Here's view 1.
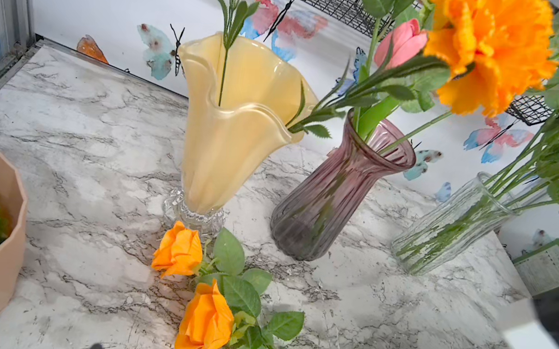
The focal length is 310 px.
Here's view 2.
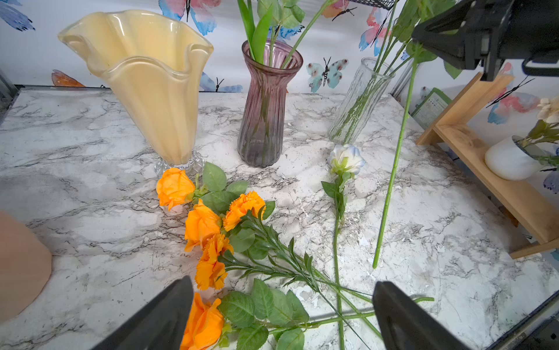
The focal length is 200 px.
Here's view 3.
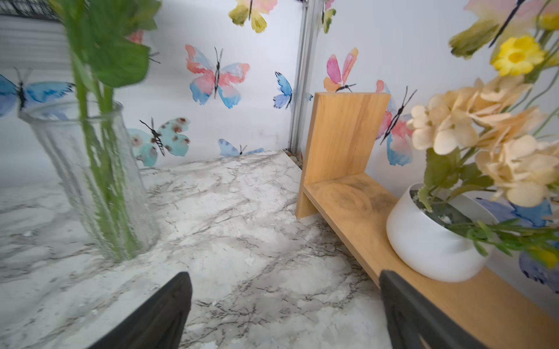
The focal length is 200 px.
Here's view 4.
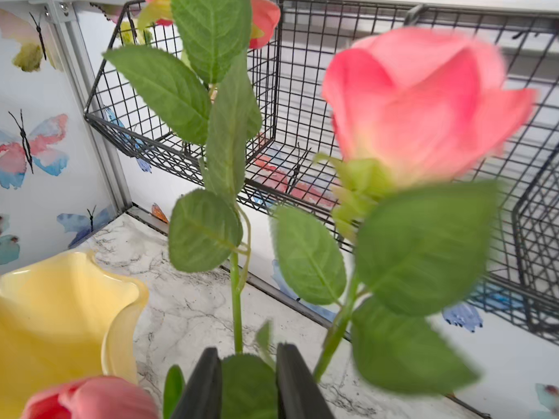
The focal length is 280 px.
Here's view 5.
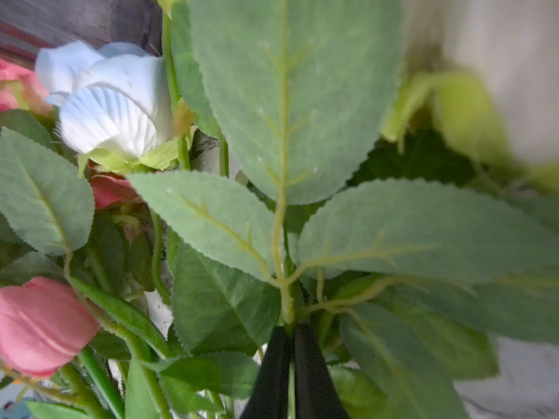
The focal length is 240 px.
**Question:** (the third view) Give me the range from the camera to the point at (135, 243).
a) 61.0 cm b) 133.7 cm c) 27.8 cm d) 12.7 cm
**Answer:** c) 27.8 cm

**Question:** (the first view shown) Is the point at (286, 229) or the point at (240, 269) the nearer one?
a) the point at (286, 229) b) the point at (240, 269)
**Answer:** b) the point at (240, 269)

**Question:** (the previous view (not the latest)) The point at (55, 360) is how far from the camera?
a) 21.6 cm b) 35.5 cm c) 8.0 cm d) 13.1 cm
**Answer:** a) 21.6 cm

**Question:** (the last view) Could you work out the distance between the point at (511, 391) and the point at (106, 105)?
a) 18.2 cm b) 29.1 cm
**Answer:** a) 18.2 cm

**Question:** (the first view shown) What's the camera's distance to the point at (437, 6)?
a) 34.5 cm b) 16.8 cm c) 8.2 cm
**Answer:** b) 16.8 cm

